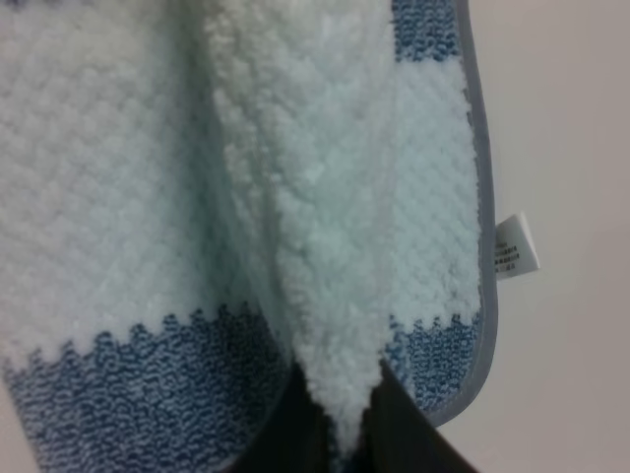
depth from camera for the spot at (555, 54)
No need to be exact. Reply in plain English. The camera is separated from the spot at (555, 54) by 22cm.
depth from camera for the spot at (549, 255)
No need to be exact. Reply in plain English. The camera is separated from the spot at (549, 255) by 23cm.
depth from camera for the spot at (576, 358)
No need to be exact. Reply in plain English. The camera is separated from the spot at (576, 358) by 25cm.
